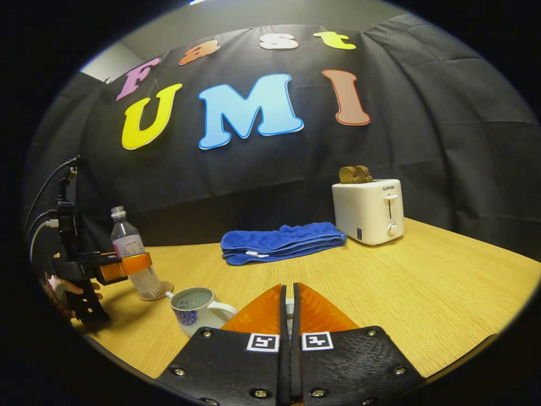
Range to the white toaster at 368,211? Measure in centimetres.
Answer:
35.8 centimetres from the camera.
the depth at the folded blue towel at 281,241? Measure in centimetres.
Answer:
Around 46.2 centimetres.
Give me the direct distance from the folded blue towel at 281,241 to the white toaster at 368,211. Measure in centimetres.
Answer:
It's about 23.5 centimetres.
